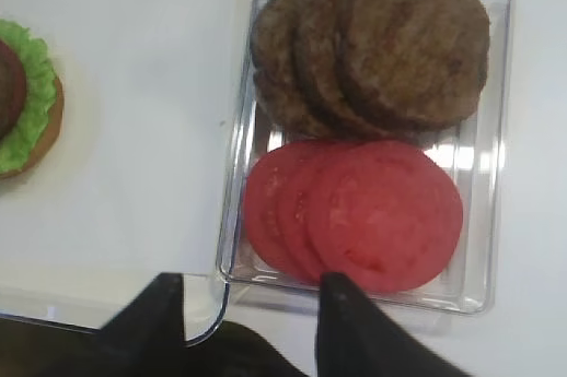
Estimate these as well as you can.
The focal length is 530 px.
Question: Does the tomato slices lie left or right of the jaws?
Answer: right

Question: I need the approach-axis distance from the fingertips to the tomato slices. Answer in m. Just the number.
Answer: 0.159

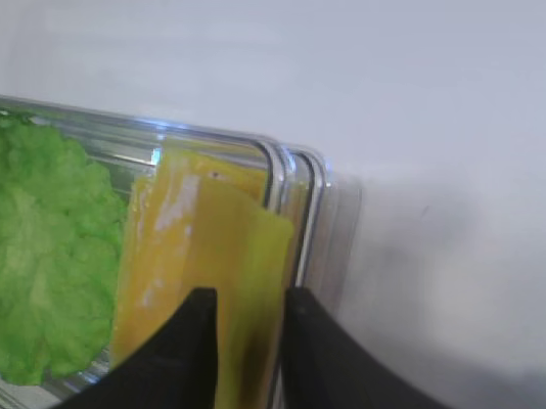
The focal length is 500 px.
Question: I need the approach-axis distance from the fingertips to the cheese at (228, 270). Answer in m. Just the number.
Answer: 0.021

